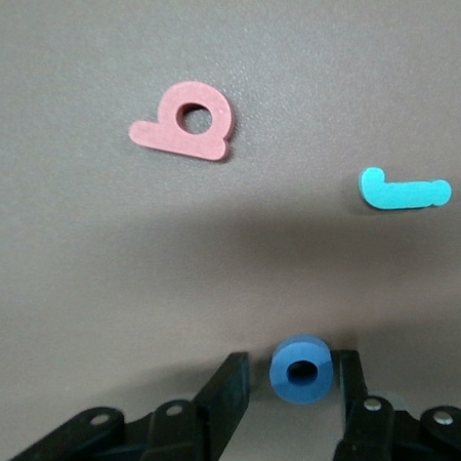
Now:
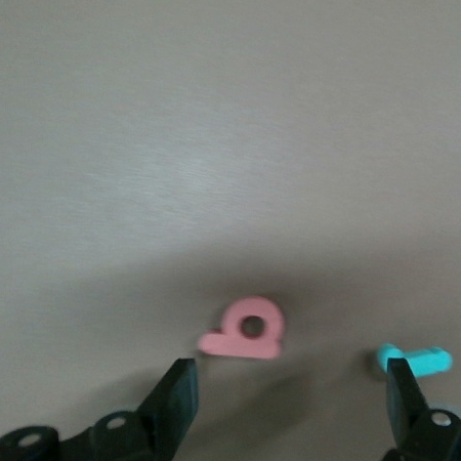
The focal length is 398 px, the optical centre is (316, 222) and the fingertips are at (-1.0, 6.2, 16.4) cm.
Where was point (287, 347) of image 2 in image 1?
[239, 149]
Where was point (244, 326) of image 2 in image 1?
[186, 117]
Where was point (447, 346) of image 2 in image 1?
[451, 182]
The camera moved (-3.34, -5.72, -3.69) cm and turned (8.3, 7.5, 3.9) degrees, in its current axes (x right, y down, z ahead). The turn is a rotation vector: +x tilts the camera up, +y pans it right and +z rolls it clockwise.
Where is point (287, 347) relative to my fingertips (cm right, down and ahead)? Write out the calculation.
In image 1: (239, 149)
Lens distortion: small
Without the rotation = (239, 149) rotated by (-8.3, -7.5, -3.9) degrees = (182, 213)
Parallax in y = 213 − 347 = -134 px
Pixels from centre = 213 − 222 = -9 px
Depth = (focal length × move down − pixels from centre × move ahead) ÷ parallax = (398 × (-5.72) − (-9) × (-3.69)) ÷ (-134) = (-2276.56 − 33.21) ÷ (-134) = -2309.77 ÷ (-134) = 17.2 cm
Right of the camera = (x − centre x) × depth ÷ focal length = (287 − 316) × 17.2 ÷ 398 = -1.3 cm
Down from the camera = (y − centre y) × depth ÷ focal length = (347 − 222) × 17.2 ÷ 398 = 5.4 cm
Offset = (right, down, depth) − fingertips = (-1.3, 5.4, 17.2) − (-1.0, 6.2, 16.4) = (-0.3, -0.8, 0.8) cm
If I closed now, would that point be between the fingertips? maybe
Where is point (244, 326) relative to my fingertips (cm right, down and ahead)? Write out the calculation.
In image 1: (186, 117)
Lens distortion: small
Without the rotation = (186, 117) rotated by (-8.3, -7.5, -3.9) degrees = (125, 184)
Parallax in y = 184 − 326 = -142 px
Pixels from centre = 184 − 222 = -38 px
Depth = (focal length × move down − pixels from centre × move ahead) ÷ parallax = (398 × (-5.72) − (-38) × (-3.69)) ÷ (-142) = (-2276.56 − 140.22) ÷ (-142) = -2416.78 ÷ (-142) = 17.0 cm
Right of the camera = (x − centre x) × depth ÷ focal length = (244 − 316) × 17.0 ÷ 398 = -3.1 cm
Down from the camera = (y − centre y) × depth ÷ focal length = (326 − 222) × 17.0 ÷ 398 = 4.4 cm
Offset = (right, down, depth) − fingertips = (-3.1, 4.4, 17.0) − (-1.0, 6.2, 16.4) = (-2.1, -1.8, 0.6) cm
If I closed now, would that point be between the fingertips? maybe
